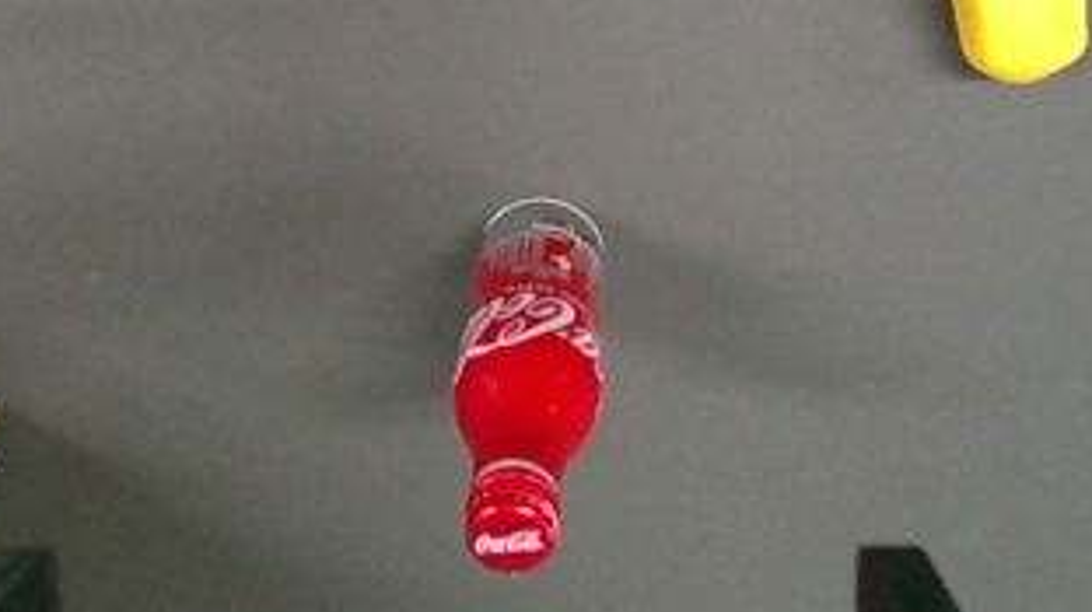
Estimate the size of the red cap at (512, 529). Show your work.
Real size: about 3.2 cm
Endpoints: (512, 463), (512, 575)
Size in the image = 575 - 463 = 112 px
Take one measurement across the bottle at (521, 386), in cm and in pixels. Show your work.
Real size: about 4.9 cm
Endpoints: (456, 386), (600, 386)
Size in the image = 600 - 456 = 144 px
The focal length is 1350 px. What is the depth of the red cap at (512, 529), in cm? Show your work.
Distance = focal length * real size / size in the image = 1350 * 3.2 / 112 = 38.6 cm
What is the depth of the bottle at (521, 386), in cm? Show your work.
Distance = focal length * real size / size in the image = 1350 * 4.9 / 144 = 45.9 cm
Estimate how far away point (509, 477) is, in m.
0.406
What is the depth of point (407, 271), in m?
0.573
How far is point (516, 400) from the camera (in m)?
0.437
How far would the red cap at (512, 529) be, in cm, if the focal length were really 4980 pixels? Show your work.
Distance = focal length * real size / size in the image = 4980 * 3.2 / 112 = 142.3 cm
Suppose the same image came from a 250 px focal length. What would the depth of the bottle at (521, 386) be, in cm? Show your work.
Distance = focal length * real size / size in the image = 250 * 4.9 / 144 = 8.5 cm
